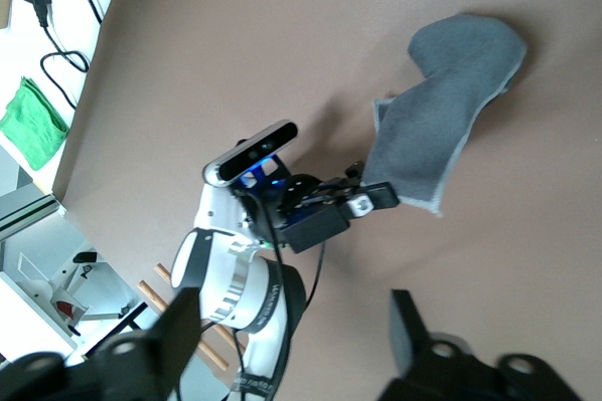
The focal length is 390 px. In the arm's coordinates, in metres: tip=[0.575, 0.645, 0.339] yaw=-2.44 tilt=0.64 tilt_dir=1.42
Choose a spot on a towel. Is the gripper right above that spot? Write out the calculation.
Towel: at (449, 109)
Where the gripper would land: (438, 114)
Offset right in the image: about 0.007 m
Offset up in the image: about 0.004 m
Image right, in the arm's axes = (cos(yaw), sin(yaw)) = (cos(-2.44), sin(-2.44)) = (-0.764, -0.645)
Image up, in the arm's axes = (-sin(yaw), cos(yaw)) = (0.645, -0.764)
Move = offset right * image right + offset up * image up = 0.007 * (-0.764, -0.645) + 0.004 * (0.645, -0.764) = (-0.003, -0.008) m
Goal = tip + move = (0.575, 0.645) + (-0.003, -0.008) = (0.572, 0.637) m
Distance to move = sqrt((-0.003)^2 + (-0.008)^2) = 0.009 m
Lined up (within 0.02 m)? 0.009 < 0.02, so yes
